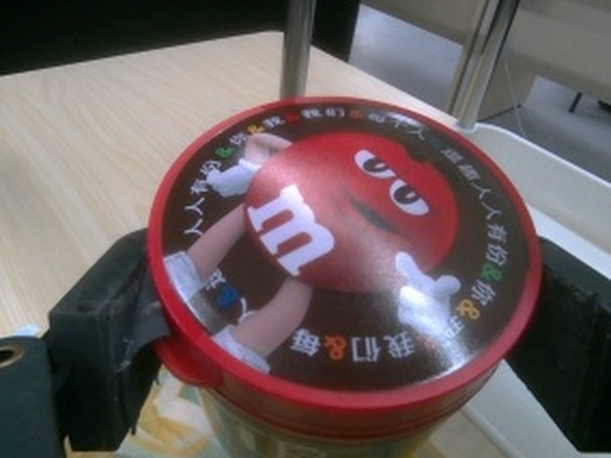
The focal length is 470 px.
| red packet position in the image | red packet not found |
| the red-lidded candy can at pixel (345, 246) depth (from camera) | 7.7 cm |
